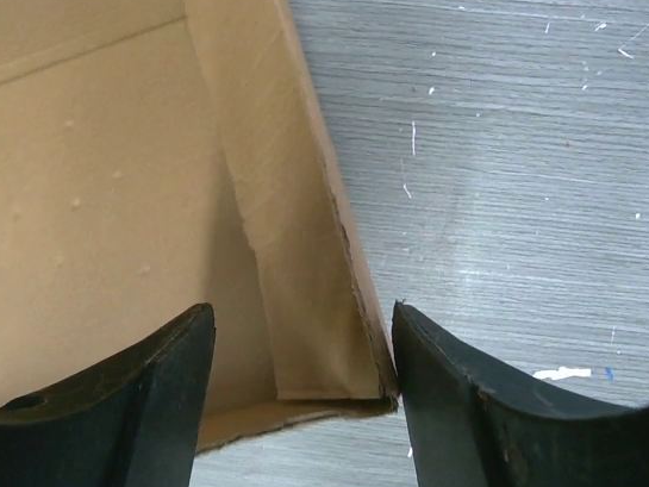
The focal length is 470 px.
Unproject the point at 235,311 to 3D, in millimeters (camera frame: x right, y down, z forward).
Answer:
(-45, 34, 231)

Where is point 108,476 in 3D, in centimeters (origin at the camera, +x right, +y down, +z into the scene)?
(-3.4, 3.7, 7.1)

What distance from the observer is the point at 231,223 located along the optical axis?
8.87 inches

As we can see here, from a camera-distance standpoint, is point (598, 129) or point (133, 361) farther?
point (598, 129)

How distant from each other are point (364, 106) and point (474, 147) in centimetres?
5.9

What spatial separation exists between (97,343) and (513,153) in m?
0.23

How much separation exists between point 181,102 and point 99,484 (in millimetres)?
193

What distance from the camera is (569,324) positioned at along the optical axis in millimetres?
253

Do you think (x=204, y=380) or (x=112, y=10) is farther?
(x=112, y=10)

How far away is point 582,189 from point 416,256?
0.299 feet

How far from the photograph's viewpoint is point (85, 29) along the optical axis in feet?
0.74

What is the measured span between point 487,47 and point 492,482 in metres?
0.22

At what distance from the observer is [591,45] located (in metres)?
0.24

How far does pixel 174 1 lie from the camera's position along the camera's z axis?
0.22m

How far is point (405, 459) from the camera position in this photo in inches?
10.32

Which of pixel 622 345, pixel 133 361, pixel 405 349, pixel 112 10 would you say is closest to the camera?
pixel 133 361

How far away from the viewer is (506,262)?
24.9 cm

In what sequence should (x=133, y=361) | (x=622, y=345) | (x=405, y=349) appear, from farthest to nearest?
1. (x=622, y=345)
2. (x=405, y=349)
3. (x=133, y=361)

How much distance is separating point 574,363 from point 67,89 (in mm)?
301

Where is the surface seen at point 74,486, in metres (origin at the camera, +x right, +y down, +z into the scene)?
(-0.034, 0.033, 0.061)

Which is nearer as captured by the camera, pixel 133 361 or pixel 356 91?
pixel 133 361

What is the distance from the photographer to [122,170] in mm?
230

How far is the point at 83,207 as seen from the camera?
9.10 inches
